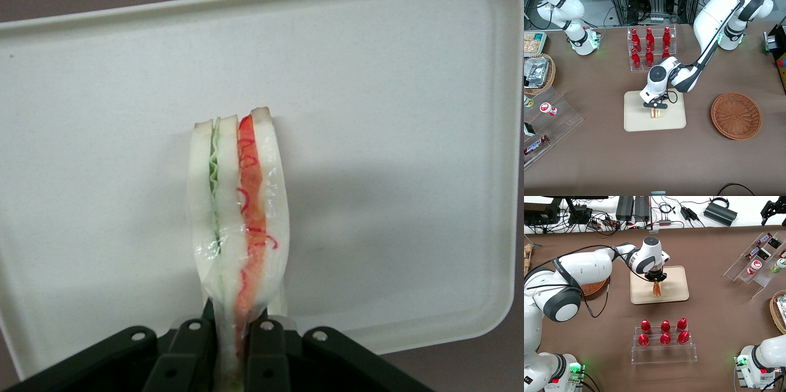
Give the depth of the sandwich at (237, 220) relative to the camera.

The depth is 14.7 cm.

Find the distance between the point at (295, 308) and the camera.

About 24.6 cm.

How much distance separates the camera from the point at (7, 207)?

21.6 cm.

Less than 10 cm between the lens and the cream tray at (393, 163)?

no

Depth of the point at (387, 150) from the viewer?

Roughly 22.5 cm from the viewpoint.

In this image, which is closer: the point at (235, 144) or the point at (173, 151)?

The point at (235, 144), I think.

